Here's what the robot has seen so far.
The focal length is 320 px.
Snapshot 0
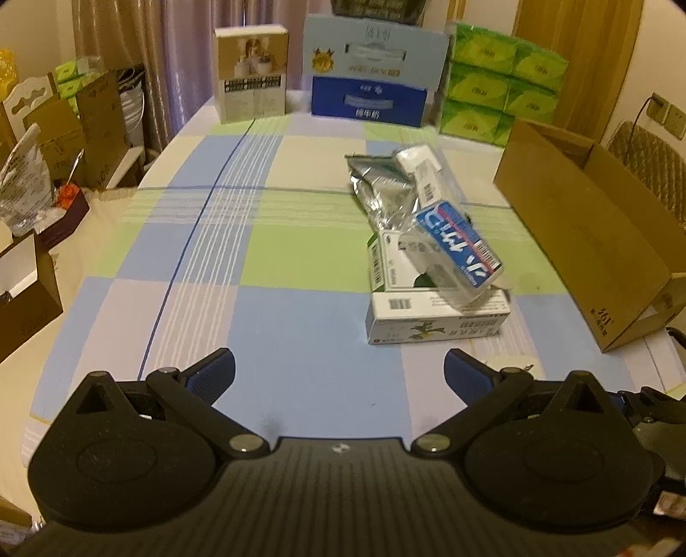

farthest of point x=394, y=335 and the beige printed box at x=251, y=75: beige printed box at x=251, y=75
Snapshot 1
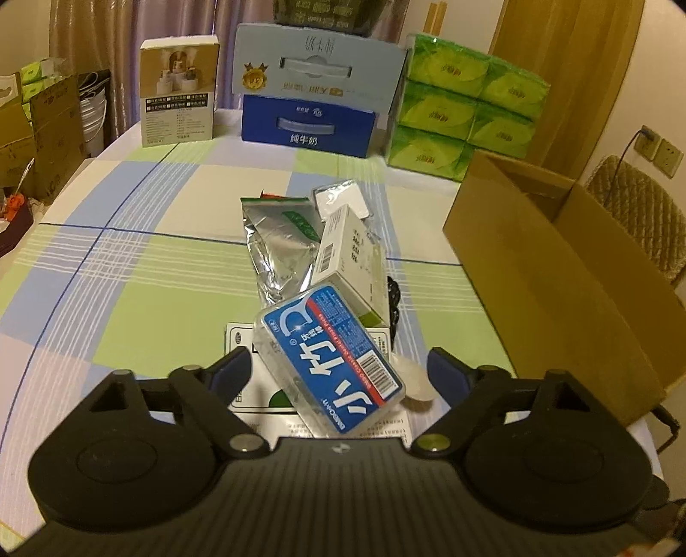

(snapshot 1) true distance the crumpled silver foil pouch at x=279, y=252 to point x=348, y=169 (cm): 27.8
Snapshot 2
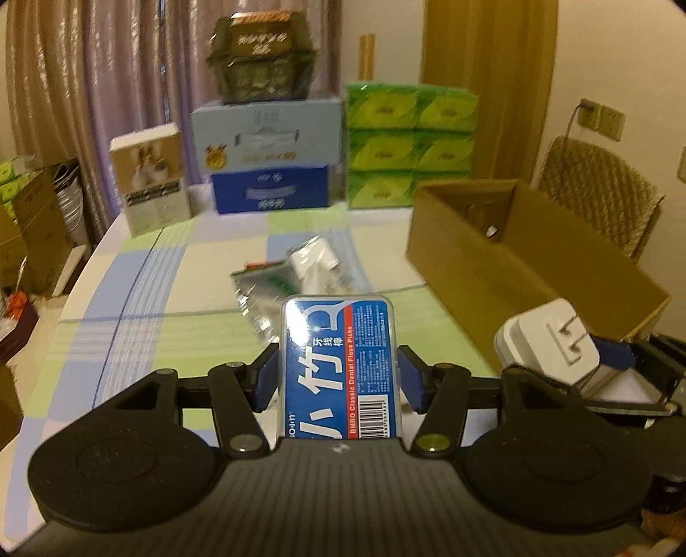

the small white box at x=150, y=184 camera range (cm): 49.2
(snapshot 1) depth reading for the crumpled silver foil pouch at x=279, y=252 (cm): 27.9
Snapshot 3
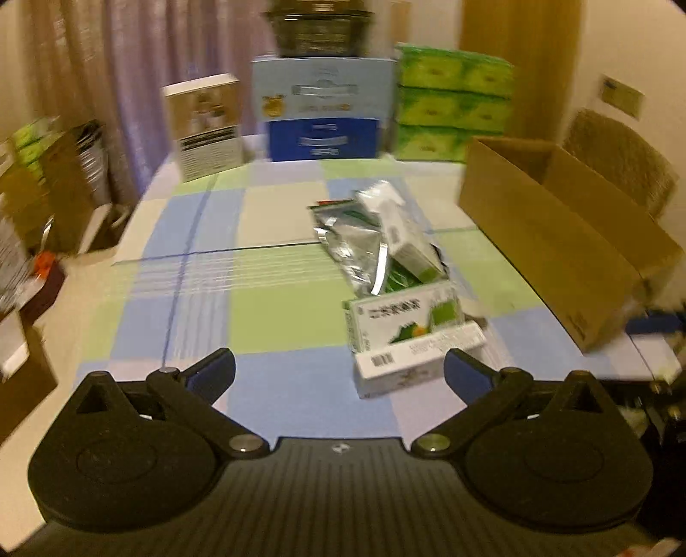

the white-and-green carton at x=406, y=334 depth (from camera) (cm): 28.6
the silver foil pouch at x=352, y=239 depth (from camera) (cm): 38.5
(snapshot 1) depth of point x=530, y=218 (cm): 25.7
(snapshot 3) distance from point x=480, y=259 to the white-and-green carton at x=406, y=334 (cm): 21.0
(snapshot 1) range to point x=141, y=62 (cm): 34.1
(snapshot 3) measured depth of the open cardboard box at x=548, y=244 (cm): 33.4
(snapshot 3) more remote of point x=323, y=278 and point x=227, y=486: point x=323, y=278
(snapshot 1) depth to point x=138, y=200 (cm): 35.0
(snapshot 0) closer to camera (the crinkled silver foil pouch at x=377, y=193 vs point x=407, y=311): point x=407, y=311
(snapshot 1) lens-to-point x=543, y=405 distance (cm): 6.7
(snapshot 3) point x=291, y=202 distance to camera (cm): 51.2
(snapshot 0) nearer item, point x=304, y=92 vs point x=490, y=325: point x=490, y=325
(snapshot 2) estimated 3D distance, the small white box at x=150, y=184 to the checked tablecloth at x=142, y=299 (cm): 22.8
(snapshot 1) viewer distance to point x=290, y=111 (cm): 48.0
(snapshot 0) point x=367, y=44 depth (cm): 47.2
